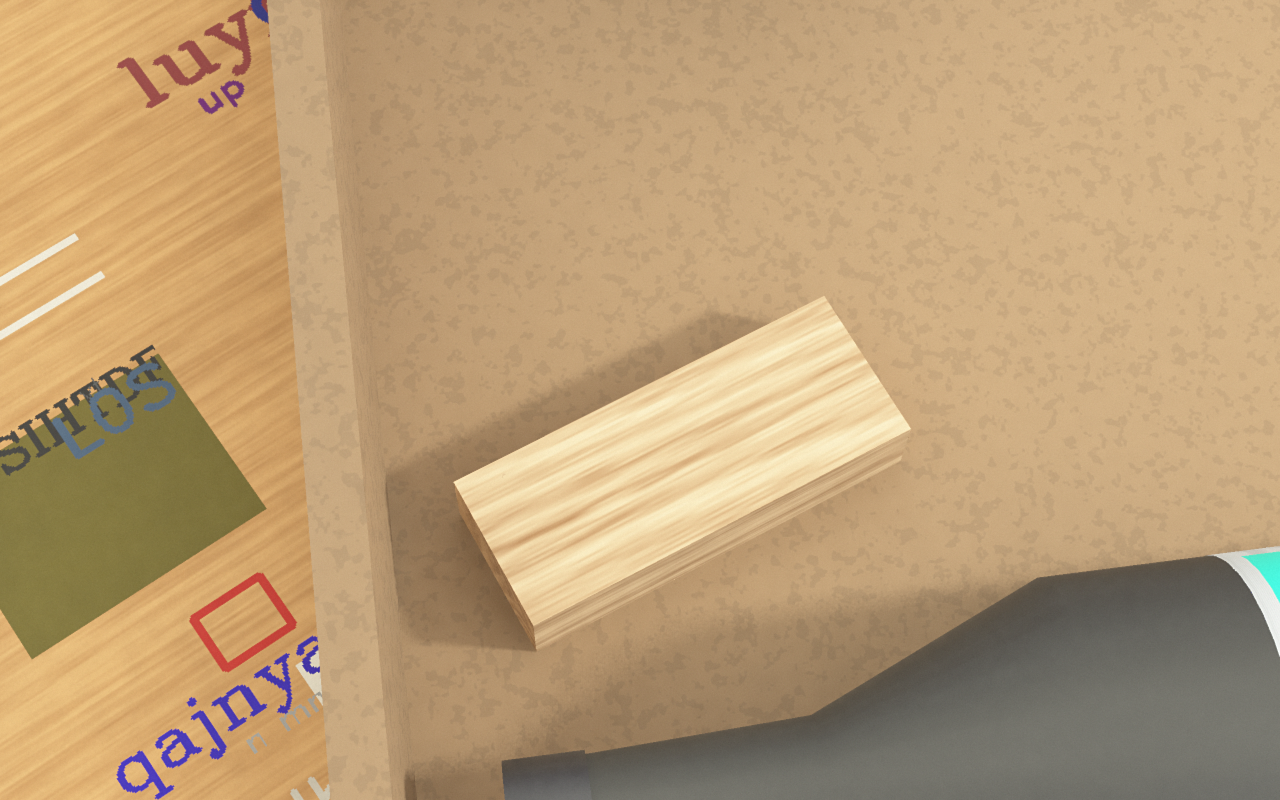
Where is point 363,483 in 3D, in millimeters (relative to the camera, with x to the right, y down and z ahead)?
(-55, 17, 426)

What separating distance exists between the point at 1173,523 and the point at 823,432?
0.087 m

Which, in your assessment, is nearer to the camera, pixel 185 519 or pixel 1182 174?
pixel 185 519

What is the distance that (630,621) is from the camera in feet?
1.608

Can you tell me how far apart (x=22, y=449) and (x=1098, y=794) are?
10.40 inches

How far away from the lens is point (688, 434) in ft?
1.599

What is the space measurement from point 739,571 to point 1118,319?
11.4cm

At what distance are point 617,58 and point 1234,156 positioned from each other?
0.521 ft

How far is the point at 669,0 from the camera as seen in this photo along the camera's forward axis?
21.95 inches

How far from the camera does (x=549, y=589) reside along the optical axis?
0.472m

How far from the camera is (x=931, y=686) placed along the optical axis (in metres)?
0.423

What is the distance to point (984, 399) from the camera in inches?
20.20

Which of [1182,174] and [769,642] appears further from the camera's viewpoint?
[1182,174]

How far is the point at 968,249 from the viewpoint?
529mm

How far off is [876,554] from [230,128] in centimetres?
19.7

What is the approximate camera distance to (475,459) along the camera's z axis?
0.506 meters

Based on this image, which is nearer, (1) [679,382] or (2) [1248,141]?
(1) [679,382]

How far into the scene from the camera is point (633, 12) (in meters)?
0.556

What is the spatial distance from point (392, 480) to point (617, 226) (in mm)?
86

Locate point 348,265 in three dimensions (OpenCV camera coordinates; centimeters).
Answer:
(-6.3, -2.9, 46.0)

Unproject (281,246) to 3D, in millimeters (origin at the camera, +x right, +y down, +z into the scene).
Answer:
(-89, -38, 531)
